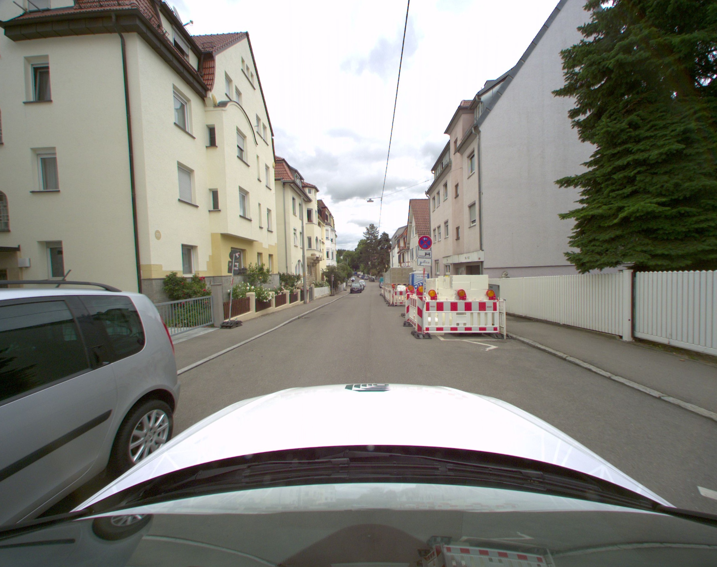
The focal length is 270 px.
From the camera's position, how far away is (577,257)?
6990 mm

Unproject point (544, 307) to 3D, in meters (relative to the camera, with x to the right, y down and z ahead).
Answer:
(6.29, 0.88, 9.33)

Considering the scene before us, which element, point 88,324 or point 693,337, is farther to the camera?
point 693,337

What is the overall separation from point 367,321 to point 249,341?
4543 mm

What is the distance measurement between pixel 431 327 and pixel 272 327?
20.0 ft

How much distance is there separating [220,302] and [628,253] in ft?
40.0

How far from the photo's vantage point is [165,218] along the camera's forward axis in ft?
35.1

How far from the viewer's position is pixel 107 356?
2.08 metres

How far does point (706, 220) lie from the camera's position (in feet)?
18.2

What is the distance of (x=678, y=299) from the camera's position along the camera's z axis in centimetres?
530

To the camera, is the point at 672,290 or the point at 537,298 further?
the point at 537,298

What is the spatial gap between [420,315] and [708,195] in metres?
6.62

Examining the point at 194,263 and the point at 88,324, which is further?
the point at 194,263

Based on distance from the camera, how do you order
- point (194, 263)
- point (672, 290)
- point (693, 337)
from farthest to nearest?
point (194, 263) → point (672, 290) → point (693, 337)

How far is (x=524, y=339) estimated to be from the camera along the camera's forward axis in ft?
22.5

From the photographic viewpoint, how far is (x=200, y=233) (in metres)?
12.8

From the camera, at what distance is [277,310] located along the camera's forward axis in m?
15.8

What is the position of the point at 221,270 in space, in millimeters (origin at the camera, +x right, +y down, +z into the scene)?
(-7268, -605, 13746)

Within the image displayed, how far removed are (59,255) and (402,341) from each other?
13832 millimetres

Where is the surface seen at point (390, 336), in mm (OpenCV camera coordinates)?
(768, 1555, 7726)

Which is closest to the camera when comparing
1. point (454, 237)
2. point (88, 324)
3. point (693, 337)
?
point (88, 324)

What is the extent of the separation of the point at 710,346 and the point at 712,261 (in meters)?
2.26

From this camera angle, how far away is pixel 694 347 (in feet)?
16.6
